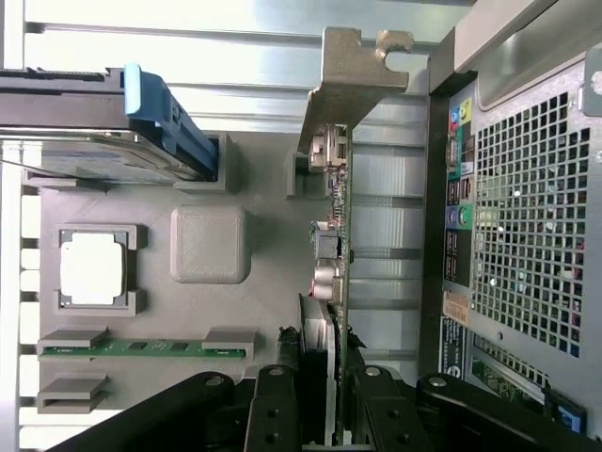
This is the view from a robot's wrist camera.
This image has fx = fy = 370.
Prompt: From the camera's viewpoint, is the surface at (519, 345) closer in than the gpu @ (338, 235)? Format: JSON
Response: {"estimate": false}

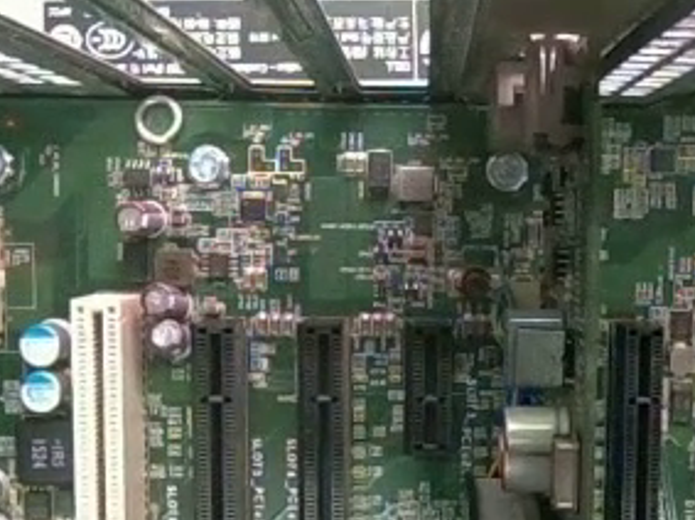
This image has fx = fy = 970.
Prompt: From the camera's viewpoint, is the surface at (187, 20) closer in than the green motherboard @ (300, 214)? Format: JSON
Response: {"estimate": true}

